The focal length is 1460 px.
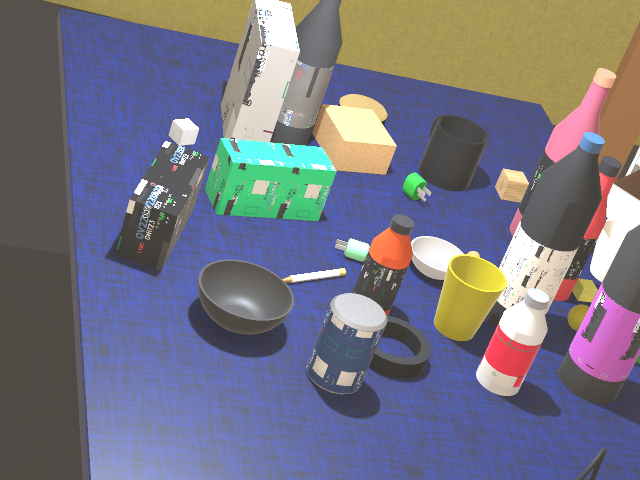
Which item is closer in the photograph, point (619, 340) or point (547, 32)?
point (619, 340)

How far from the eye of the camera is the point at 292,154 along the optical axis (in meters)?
2.121

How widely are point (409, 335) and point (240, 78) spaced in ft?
1.742

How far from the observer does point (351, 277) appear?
2.068 m

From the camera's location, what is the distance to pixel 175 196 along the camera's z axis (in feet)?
6.325

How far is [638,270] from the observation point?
1.887 metres

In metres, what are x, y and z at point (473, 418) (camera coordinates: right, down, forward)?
(0.198, 0.230, 1.880)

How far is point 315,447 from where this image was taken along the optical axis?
173.6 centimetres

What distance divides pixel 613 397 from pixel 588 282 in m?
0.260

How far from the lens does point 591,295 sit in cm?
220.7

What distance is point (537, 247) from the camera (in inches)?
78.43

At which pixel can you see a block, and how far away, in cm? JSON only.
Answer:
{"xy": [511, 185], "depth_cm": 239.2}

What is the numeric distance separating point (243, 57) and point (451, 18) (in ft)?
7.991

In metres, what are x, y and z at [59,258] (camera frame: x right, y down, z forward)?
(-0.603, 0.043, 3.379)

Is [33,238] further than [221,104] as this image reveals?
Yes

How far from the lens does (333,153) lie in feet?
7.598

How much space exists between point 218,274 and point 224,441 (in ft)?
0.957

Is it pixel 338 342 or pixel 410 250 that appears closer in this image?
pixel 338 342
